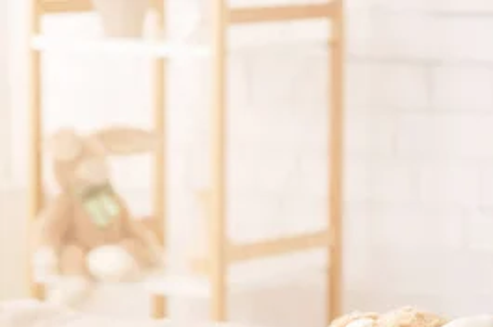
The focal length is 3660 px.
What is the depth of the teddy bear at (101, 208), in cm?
447.1
